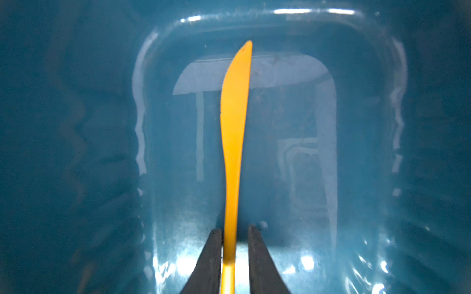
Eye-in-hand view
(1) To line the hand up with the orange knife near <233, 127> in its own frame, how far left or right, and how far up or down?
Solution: right by 0.2 centimetres; up by 5.6 centimetres
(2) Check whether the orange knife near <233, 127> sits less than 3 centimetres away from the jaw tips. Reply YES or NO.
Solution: NO
